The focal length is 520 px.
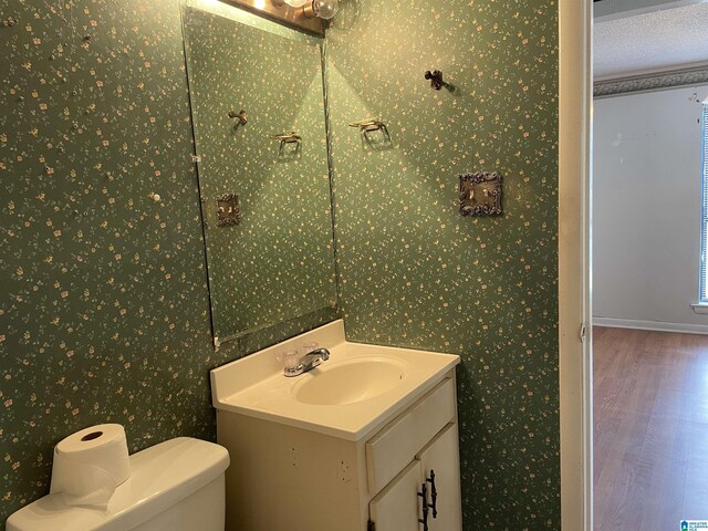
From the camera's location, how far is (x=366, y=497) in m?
1.30

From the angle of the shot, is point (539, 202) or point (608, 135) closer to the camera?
point (539, 202)

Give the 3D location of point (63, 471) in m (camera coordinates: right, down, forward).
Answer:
(-0.62, 0.44, 1.10)

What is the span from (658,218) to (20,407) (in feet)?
16.4

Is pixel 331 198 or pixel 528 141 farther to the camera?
pixel 331 198

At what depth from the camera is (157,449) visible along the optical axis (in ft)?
4.38

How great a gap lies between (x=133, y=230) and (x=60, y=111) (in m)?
0.31

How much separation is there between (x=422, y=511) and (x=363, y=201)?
1032 millimetres

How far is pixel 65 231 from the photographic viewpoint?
1.16 metres

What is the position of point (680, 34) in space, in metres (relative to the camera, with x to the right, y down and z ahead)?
(2.22, -1.57, 3.50)

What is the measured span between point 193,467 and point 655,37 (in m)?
3.92

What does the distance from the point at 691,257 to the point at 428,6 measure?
4.05 meters

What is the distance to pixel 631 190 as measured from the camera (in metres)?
4.71

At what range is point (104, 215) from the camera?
1.24 meters

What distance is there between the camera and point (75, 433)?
1179 millimetres

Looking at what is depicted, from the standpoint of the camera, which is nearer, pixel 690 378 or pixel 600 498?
pixel 600 498

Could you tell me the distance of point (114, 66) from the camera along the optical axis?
1254 millimetres

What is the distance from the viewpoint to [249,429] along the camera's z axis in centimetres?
146

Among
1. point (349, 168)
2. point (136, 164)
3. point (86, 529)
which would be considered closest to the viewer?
point (86, 529)

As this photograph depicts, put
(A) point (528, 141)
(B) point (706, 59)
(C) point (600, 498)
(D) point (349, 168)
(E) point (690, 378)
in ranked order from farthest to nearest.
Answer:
(B) point (706, 59), (E) point (690, 378), (C) point (600, 498), (D) point (349, 168), (A) point (528, 141)

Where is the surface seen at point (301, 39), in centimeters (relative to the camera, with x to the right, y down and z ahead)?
(-18, -79, 181)

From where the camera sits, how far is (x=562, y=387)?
1590mm

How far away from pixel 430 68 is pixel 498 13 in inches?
9.8
